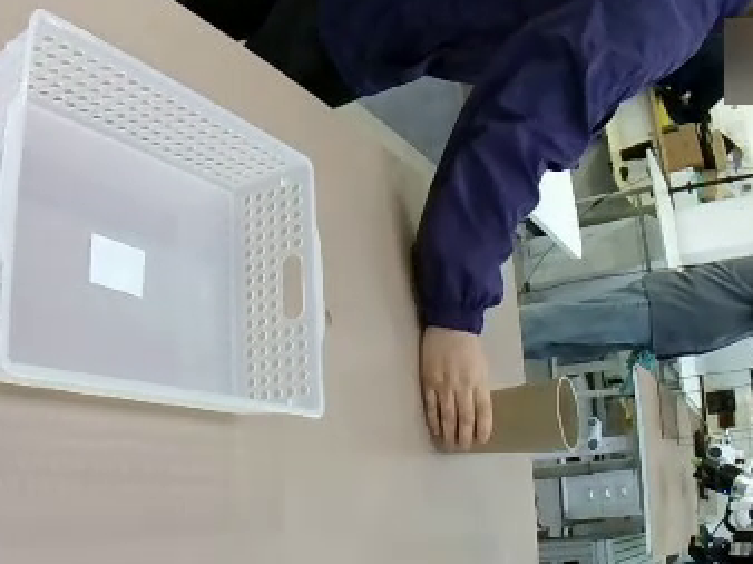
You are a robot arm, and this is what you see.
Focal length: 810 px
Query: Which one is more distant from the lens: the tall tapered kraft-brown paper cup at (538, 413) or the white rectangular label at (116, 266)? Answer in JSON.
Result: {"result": "tall tapered kraft-brown paper cup"}
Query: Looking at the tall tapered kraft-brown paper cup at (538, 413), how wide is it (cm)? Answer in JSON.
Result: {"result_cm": 9.9}
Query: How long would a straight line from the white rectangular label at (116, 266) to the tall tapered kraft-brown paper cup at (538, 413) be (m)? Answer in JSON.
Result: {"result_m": 0.524}
